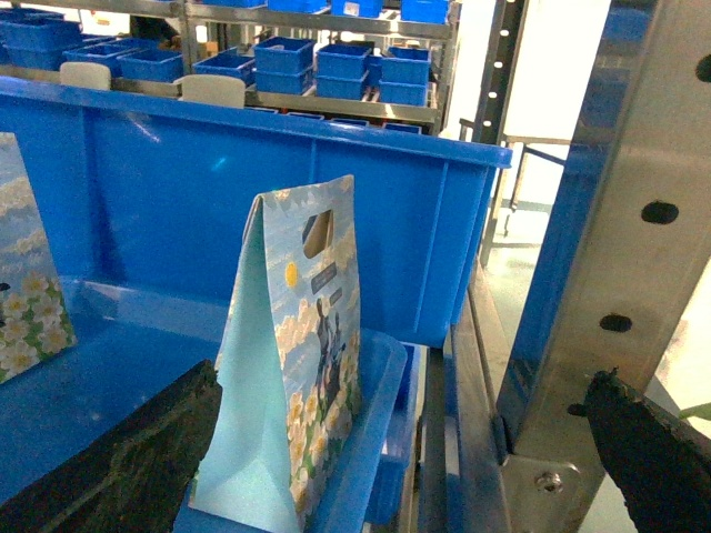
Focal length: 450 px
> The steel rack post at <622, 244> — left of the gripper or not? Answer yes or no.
no
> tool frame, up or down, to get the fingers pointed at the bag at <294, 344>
Go down.
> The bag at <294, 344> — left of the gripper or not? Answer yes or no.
yes
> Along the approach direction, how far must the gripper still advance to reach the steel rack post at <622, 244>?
Around 80 mm forward.
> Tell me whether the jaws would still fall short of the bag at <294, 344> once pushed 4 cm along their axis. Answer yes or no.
yes
